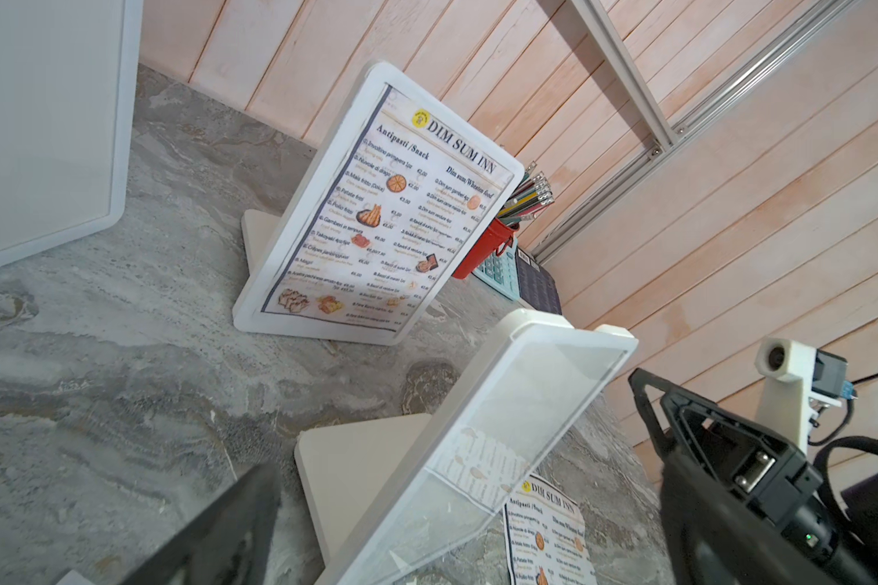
the move, not forward, that aims the claw at the menu sheet at <545, 527>?
Answer: 8.1 cm right, 33.2 cm down
Relative to the gripper, is the DIM SUM INN menu at <414, 191> on the left?
Answer: Yes
Along the gripper's pointing direction, how far is the fingertip plane from the menu sheet at <545, 527>?
Answer: 17.9 cm
How far should the end effector advance along its axis to be level with the DIM SUM INN menu at <414, 191>?
Answer: 23.1 cm
